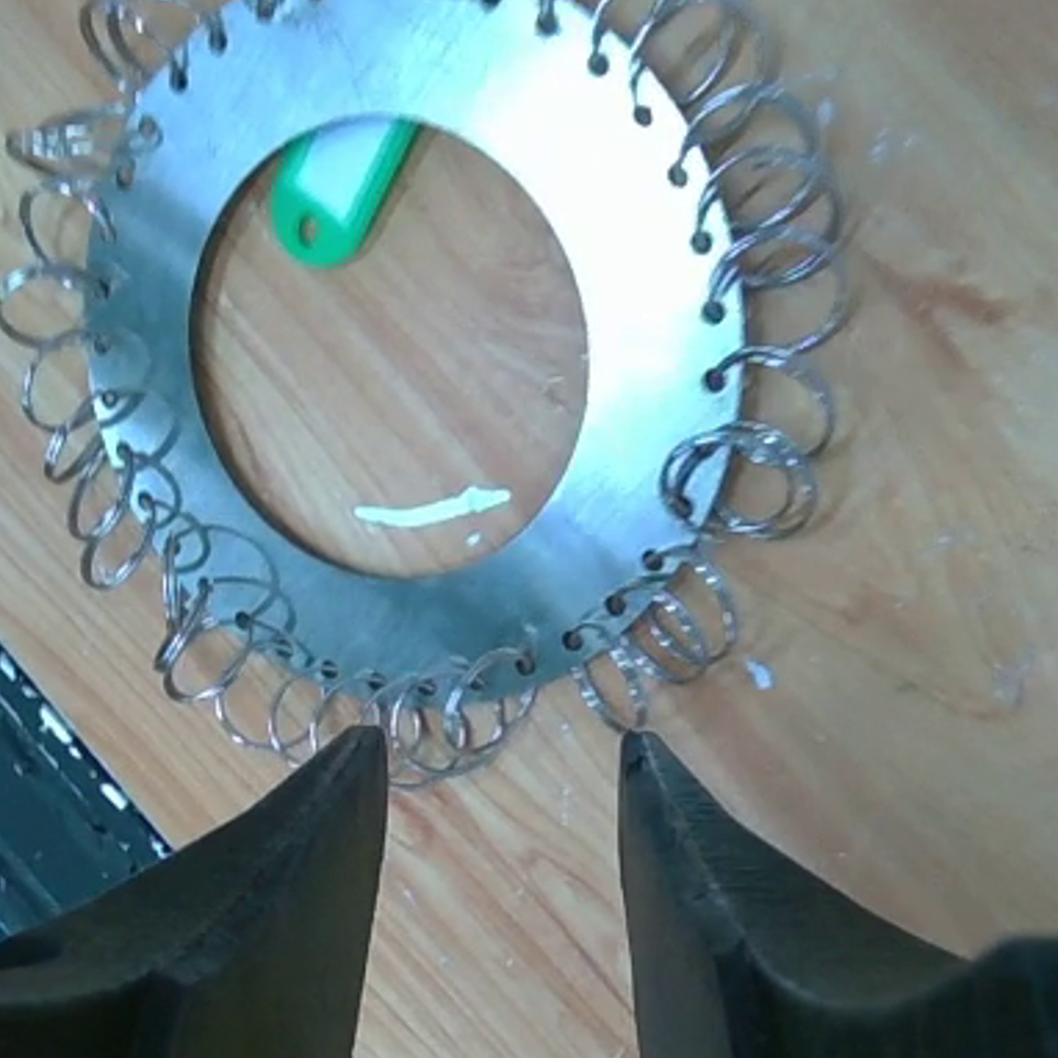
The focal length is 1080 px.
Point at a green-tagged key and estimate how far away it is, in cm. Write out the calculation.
Pixel: (342, 167)
Opposite edges: (297, 256), (361, 121)
Size in pixels = √((361 - 297)² + (256 - 121)²) = 149 px
True size ≈ 2.8 cm
Depth = focal length × true size / size in pixels = 1080 × 2.8 / 149 = 20.3 cm
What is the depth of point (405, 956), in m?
0.241
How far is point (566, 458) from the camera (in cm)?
20.3
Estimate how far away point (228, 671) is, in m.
0.240
